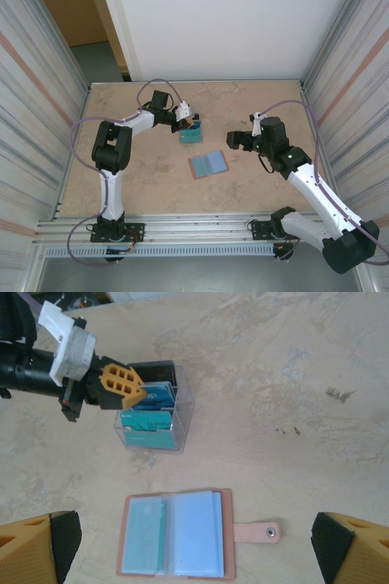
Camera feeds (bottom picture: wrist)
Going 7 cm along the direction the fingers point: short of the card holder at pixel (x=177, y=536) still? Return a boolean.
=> true
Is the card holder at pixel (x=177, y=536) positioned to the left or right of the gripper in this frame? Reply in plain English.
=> With respect to the fingers, the card holder at pixel (x=177, y=536) is located on the left.
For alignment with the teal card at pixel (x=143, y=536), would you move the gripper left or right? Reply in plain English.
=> In this image, the teal card at pixel (x=143, y=536) sits on the gripper's left.
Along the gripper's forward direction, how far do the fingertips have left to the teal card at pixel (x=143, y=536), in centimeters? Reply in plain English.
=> Depth-wise, along the approach, the teal card at pixel (x=143, y=536) lies in front of the fingers by 15.7 cm.
